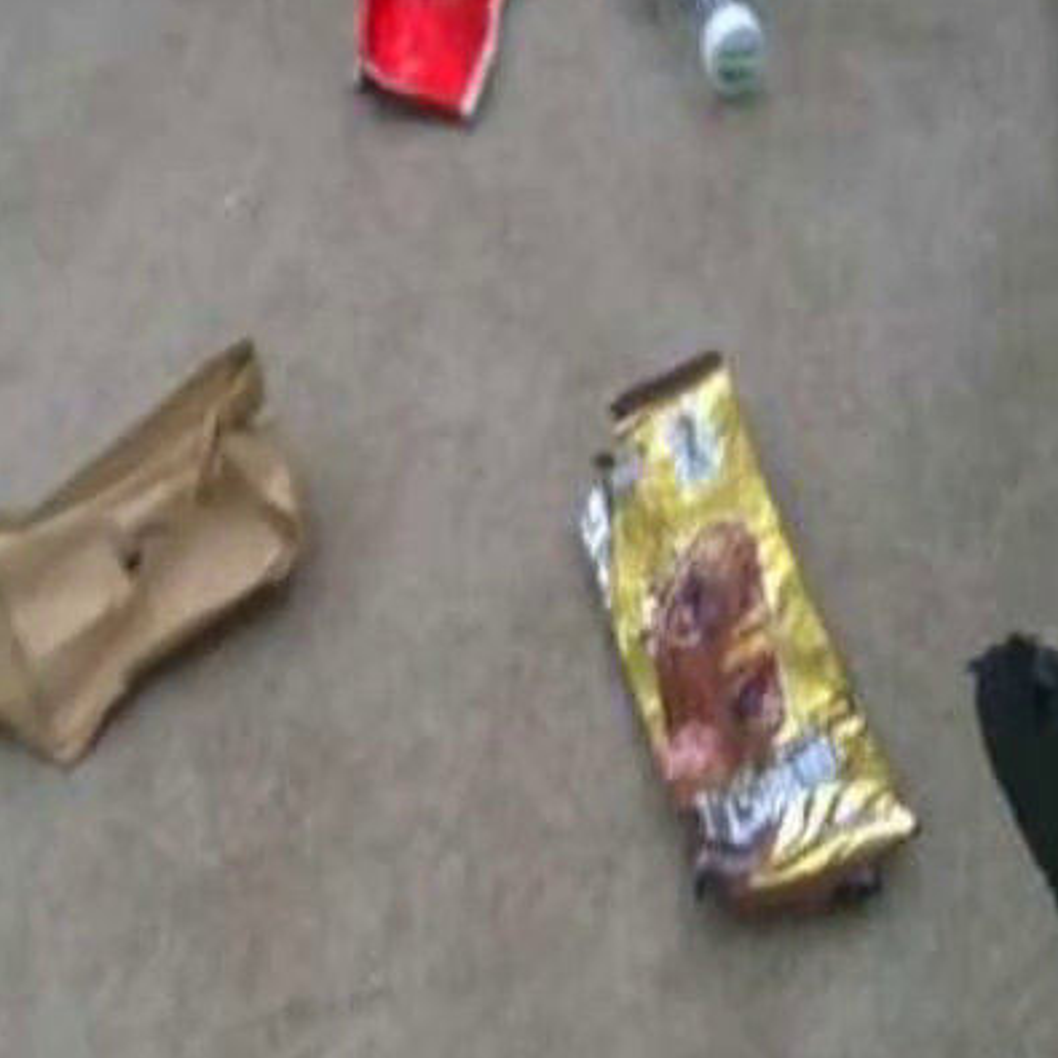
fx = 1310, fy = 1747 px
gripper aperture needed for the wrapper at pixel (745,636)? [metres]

approximately 0.075 m

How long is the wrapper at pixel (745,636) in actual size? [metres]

approximately 0.201 m

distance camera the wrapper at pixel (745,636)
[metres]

approximately 0.493 m

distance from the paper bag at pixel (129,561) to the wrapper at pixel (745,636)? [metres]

approximately 0.249 m

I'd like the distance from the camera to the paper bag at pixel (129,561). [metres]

approximately 0.548 m

